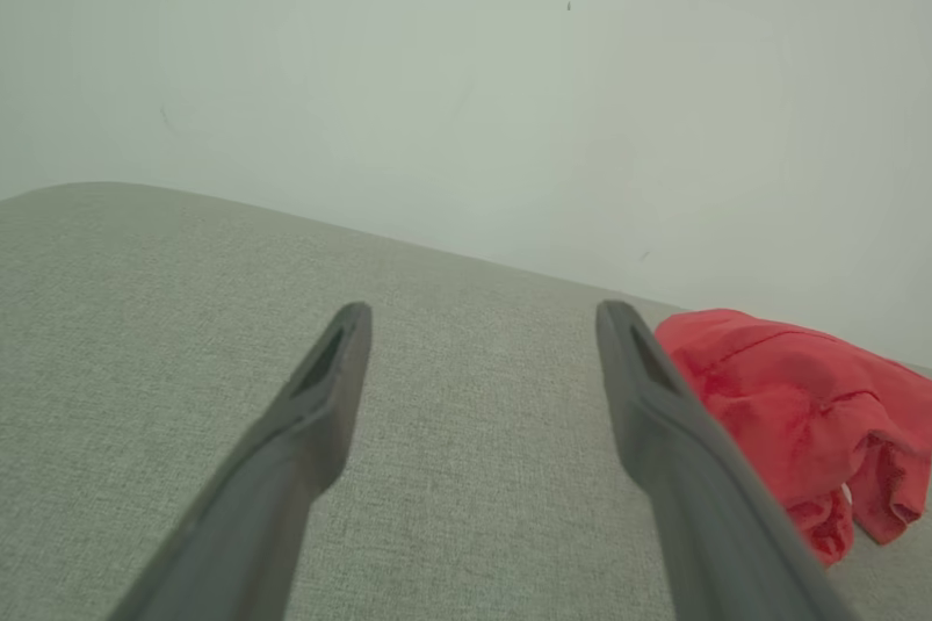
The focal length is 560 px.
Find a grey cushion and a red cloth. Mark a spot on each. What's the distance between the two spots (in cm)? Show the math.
Grey cushion: at (4, 388), depth ≈ 25.1 cm
Red cloth: at (833, 417), depth ≈ 25.7 cm
Offset across the image ≈ 38.4 cm
Depth offset = 25.7 - 25.1 = 0.6 cm
Straight-line distance = √(offset across the image² + depth offset²) = √(38.4² + 0.6²) = 38.4 cm
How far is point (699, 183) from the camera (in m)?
0.691
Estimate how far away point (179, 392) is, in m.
0.274
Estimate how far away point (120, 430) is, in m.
0.247
